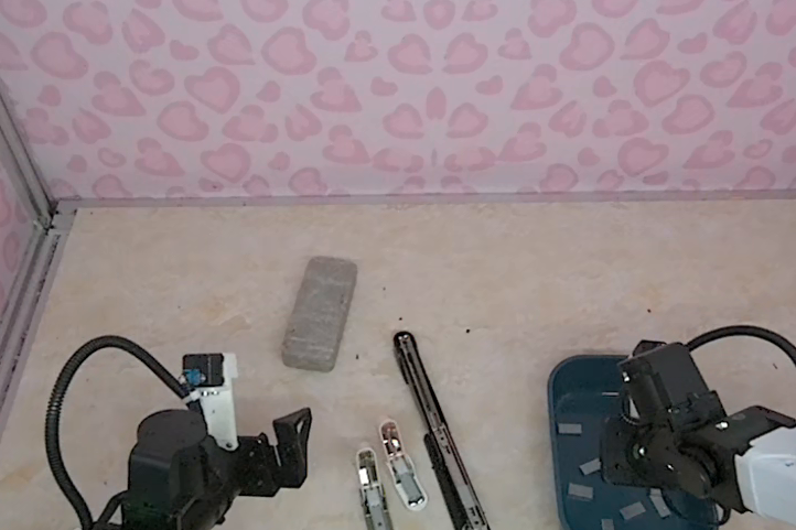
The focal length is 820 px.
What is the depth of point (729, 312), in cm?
110.6
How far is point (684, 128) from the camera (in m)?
1.179
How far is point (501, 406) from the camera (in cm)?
101.7
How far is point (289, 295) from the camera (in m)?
1.123
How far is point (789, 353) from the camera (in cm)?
73.2
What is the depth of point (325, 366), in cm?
103.4
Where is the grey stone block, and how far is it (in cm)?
(314, 330), 105.0 cm
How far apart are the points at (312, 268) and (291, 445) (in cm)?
38.5
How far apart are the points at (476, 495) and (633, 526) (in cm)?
17.4
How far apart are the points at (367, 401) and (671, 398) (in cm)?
41.1
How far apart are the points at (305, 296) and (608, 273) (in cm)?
41.9
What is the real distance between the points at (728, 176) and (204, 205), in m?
0.795
